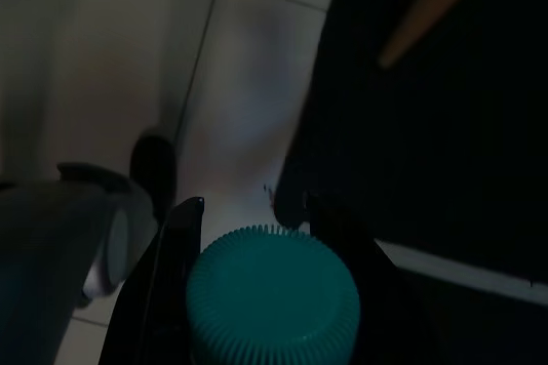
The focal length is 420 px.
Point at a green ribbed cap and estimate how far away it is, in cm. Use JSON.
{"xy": [273, 297], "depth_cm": 6.7}
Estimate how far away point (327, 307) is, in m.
0.065
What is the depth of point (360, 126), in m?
0.609
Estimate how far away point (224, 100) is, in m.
0.614
